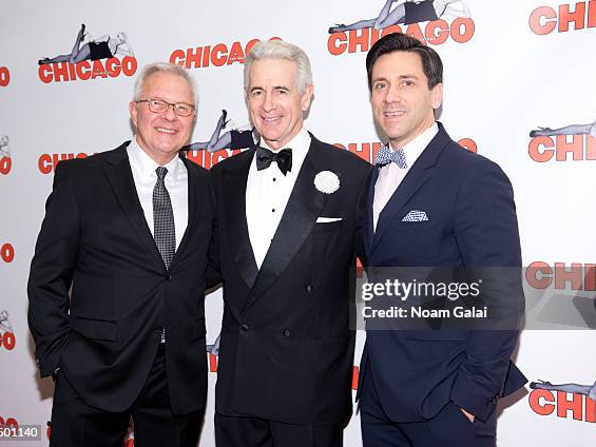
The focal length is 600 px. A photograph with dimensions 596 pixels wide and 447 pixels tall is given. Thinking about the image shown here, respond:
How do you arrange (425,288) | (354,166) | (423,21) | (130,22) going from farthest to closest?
(130,22) → (423,21) → (354,166) → (425,288)

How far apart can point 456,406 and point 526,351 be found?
41.6 inches

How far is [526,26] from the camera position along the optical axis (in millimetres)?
2864

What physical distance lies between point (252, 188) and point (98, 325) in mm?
865

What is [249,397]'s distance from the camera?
94.3 inches

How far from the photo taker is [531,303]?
292cm

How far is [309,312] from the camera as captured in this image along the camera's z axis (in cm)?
239

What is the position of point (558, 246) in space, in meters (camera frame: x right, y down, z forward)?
(1.25, 0.11, 2.87)

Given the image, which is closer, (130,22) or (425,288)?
(425,288)

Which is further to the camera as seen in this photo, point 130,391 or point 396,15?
point 396,15

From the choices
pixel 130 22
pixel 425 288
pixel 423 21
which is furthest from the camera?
pixel 130 22

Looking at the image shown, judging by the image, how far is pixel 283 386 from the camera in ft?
7.78

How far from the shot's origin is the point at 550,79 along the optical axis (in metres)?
2.84

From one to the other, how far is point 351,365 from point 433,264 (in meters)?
0.64

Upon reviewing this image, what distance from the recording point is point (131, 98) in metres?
3.75

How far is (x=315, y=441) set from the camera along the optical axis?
2.38 metres

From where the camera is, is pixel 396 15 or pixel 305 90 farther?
pixel 396 15

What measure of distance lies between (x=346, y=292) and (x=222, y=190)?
2.37 feet

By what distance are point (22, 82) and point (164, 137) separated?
2.03 metres

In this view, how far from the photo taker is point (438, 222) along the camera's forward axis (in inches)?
83.4

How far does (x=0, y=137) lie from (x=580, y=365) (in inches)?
151

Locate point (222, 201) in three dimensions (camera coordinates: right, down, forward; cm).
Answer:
(-34, -10, 267)

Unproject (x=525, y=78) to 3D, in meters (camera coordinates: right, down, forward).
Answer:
(1.09, -0.70, 2.88)
